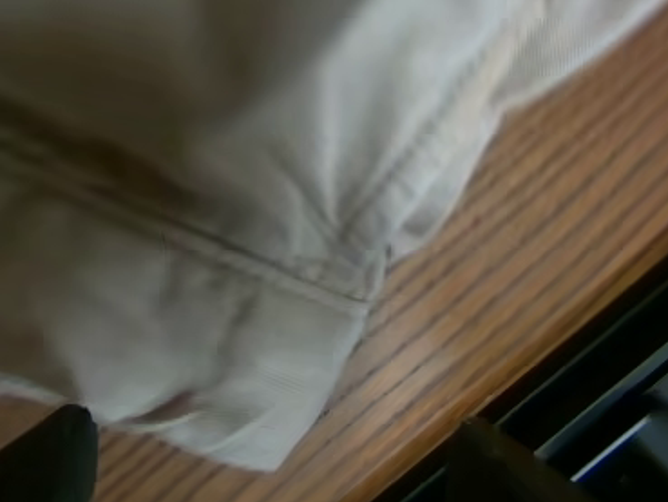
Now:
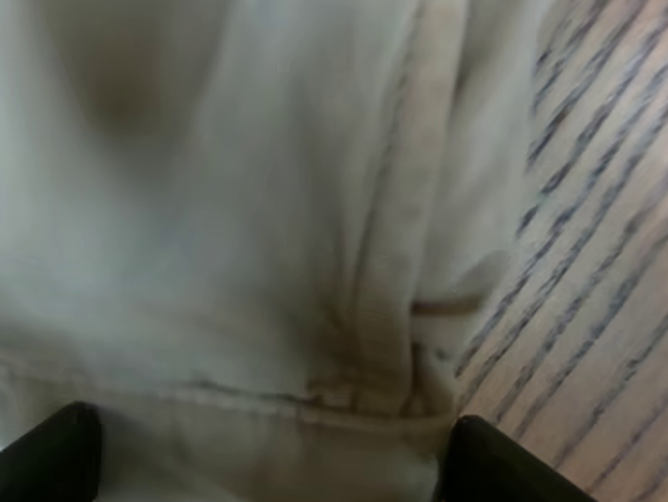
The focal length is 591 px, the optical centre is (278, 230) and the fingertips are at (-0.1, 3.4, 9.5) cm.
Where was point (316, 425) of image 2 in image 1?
[287, 290]
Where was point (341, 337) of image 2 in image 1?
[336, 228]
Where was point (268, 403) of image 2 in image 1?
[259, 264]
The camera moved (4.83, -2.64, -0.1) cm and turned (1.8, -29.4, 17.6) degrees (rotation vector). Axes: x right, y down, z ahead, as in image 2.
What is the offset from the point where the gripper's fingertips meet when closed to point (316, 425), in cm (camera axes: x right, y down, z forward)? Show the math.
Same point in image 1: (287, 290)
Lens distortion: small
Without the rotation = (287, 290) rotated by (-1.8, 29.4, -17.6) degrees = (644, 261)
Parallax in x = 644 - 316 = 328 px
Pixels from centre = 644 - 278 = 366 px
Depth = (focal length * move right - pixels from centre * move ahead) / parallax = (591 * 4.83 - 366 * (-0.1)) / 328 = (2854.53 - (-36.6)) / 328 = 2891.13 / 328 = 8.8 cm
Right of the camera = (x - centre x) * depth / focal length = (316 - 278) * 8.8 / 591 = 0.6 cm
Down from the camera = (y - centre y) * depth / focal length = (425 - 230) * 8.8 / 591 = 2.9 cm
From the fingertips = (right, down, depth) - fingertips = (0.6, 2.9, 8.8) - (-0.1, 3.4, 9.5) = (0.7, -0.5, -0.7) cm
Between the fingers? yes
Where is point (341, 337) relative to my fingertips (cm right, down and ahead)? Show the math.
Same point in image 1: (336, 228)
Lens distortion: small
Without the rotation = (336, 228) rotated by (-1.8, 29.4, -17.6) degrees = (685, 173)
Parallax in x = 685 - 341 = 344 px
Pixels from centre = 685 - 278 = 407 px
Depth = (focal length * move right - pixels from centre * move ahead) / parallax = (591 * 4.83 - 407 * (-0.1)) / 344 = (2854.53 - (-40.7)) / 344 = 2895.23 / 344 = 8.4 cm
Right of the camera = (x - centre x) * depth / focal length = (341 - 278) * 8.4 / 591 = 0.9 cm
Down from the camera = (y - centre y) * depth / focal length = (337 - 230) * 8.4 / 591 = 1.5 cm
From the fingertips = (right, down, depth) - fingertips = (0.9, 1.5, 8.4) - (-0.1, 3.4, 9.5) = (1.0, -1.9, -1.1) cm
Between the fingers? no
